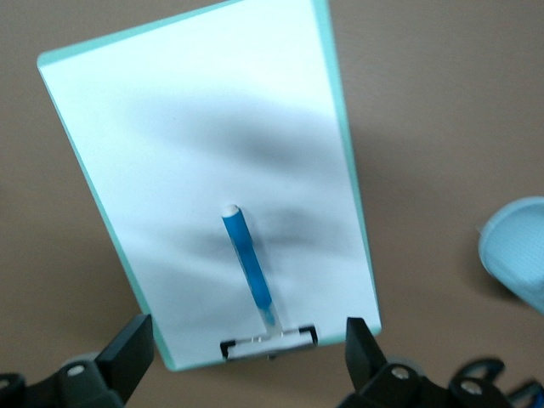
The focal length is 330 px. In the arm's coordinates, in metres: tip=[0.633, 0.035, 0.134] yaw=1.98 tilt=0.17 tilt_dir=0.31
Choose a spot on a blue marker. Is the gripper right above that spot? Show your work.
Blue marker: at (233, 217)
Spot straight below the gripper: (262, 231)
Error right in the picture ≈ -0.023 m
Error up in the picture ≈ 0.017 m
Picture right, in the arm's axes = (cos(yaw), sin(yaw)) = (cos(1.98), sin(1.98)) = (-0.398, 0.917)
Picture up, in the arm's axes = (-sin(yaw), cos(yaw)) = (-0.917, -0.398)
Move = error right * picture right + error up * picture up = -0.023 * (-0.398, 0.917) + 0.017 * (-0.917, -0.398) = (-0.006, -0.028) m
New position = tip + move = (0.633, 0.035) + (-0.006, -0.028) = (0.627, 0.007) m
Distance to move = sqrt((-0.006)^2 + (-0.028)^2) = 0.029 m
Lined up (within 0.02 m)? 0.029 >= 0.02, so no
